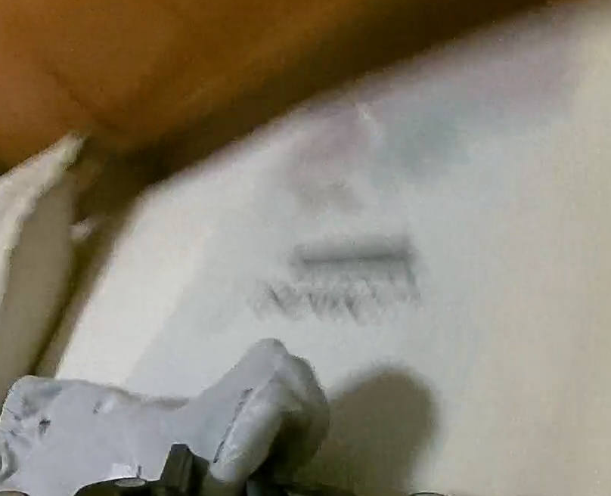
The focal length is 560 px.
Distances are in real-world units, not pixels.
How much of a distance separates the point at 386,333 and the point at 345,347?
17 mm

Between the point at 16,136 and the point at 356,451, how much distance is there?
0.927 metres

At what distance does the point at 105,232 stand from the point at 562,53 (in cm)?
56.1

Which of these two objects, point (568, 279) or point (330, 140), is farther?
point (330, 140)

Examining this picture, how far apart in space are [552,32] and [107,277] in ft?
1.415

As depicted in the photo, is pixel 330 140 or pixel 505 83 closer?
pixel 505 83

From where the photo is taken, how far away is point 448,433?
0.463ft

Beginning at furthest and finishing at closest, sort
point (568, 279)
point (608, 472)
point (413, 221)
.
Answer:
1. point (413, 221)
2. point (568, 279)
3. point (608, 472)

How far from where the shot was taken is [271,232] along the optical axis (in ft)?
1.005

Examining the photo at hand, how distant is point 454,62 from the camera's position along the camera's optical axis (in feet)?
0.991

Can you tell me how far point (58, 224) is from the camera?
1.924 ft

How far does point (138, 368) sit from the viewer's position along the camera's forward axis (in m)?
0.311

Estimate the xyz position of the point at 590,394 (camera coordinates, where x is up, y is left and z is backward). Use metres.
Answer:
(-0.033, -0.072, -0.123)

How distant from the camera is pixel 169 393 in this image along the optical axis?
0.858 feet

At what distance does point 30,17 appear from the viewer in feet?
1.921

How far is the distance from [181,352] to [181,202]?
248 millimetres

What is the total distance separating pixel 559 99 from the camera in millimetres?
210

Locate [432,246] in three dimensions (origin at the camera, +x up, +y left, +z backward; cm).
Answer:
(0.1, -4.6, -20.1)

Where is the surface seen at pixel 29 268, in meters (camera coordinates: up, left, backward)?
(-0.015, 0.274, -0.515)

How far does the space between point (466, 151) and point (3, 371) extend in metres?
0.410

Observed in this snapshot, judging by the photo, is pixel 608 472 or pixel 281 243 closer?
pixel 608 472

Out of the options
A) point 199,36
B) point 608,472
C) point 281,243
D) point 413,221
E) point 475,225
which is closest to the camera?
point 608,472

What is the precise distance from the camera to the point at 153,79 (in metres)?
0.554
